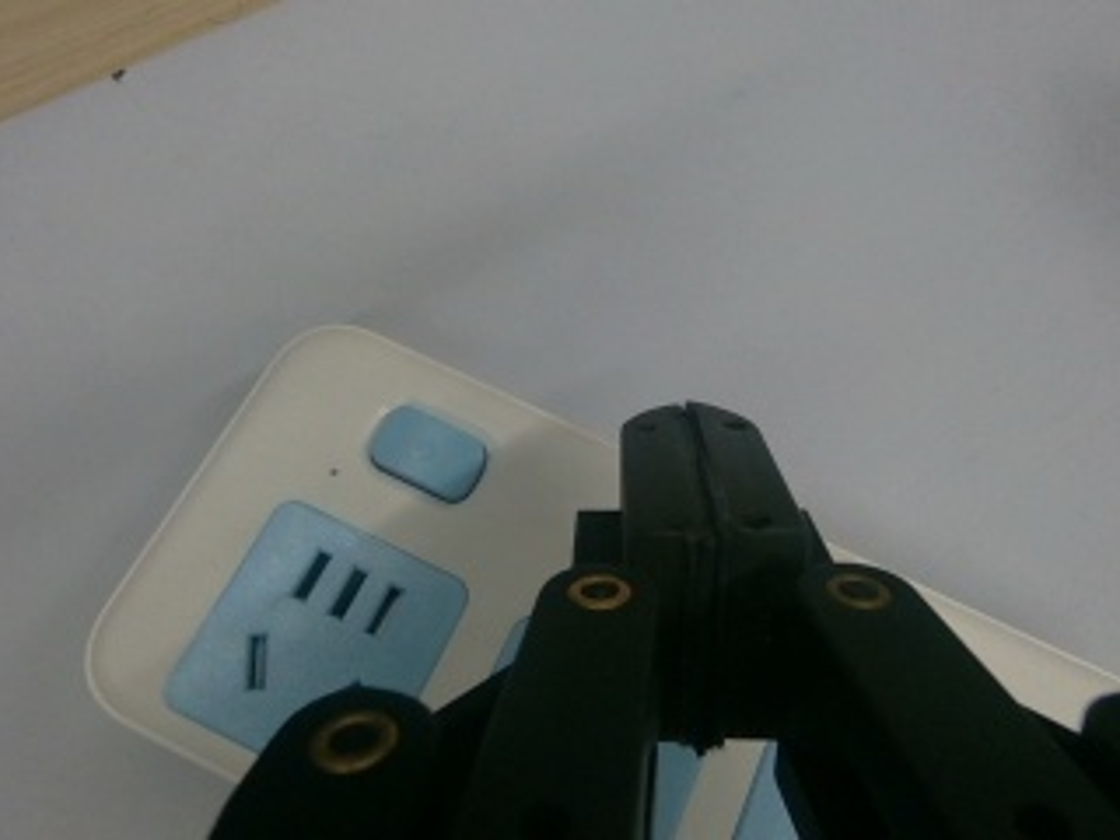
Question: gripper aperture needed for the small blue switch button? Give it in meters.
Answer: 0.011 meters.

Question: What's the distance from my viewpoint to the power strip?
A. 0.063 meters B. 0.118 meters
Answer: B

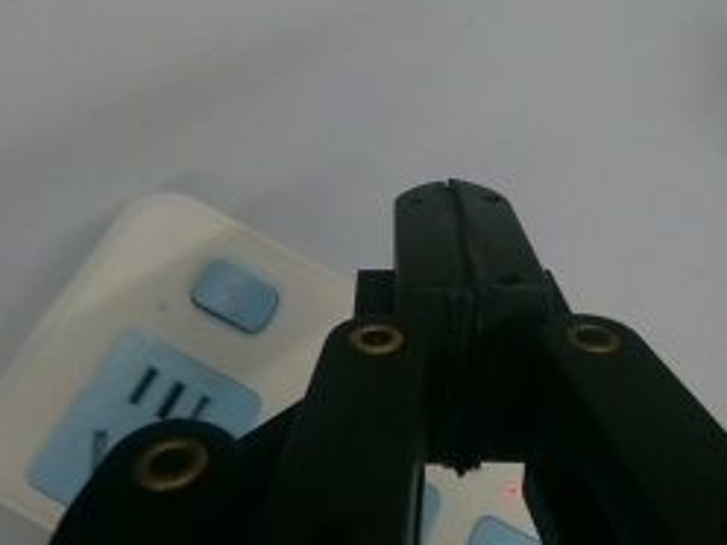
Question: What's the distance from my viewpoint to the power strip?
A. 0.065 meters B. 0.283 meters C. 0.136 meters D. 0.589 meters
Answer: C

